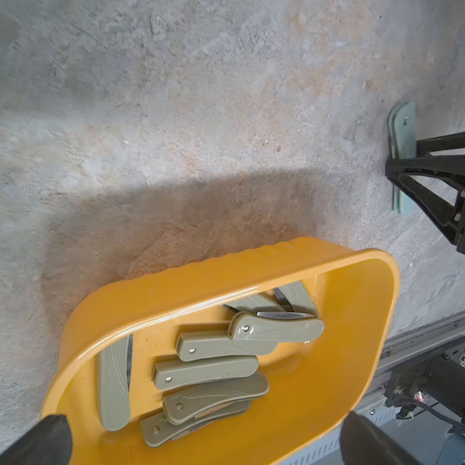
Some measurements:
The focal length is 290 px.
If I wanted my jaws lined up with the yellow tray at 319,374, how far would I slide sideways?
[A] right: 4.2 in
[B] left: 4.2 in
A
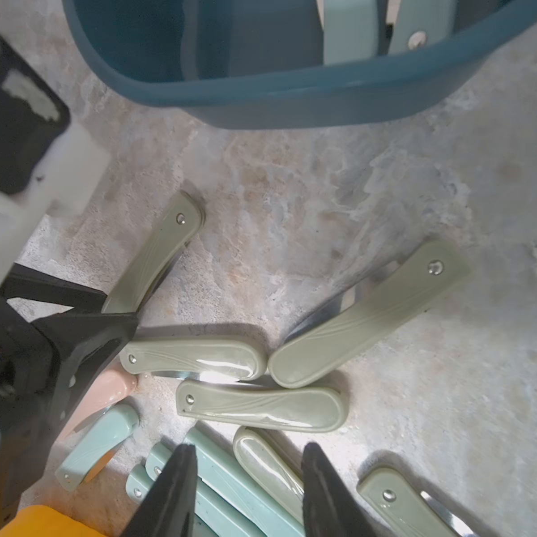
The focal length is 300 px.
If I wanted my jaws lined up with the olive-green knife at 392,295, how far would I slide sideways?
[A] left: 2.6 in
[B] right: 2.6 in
B
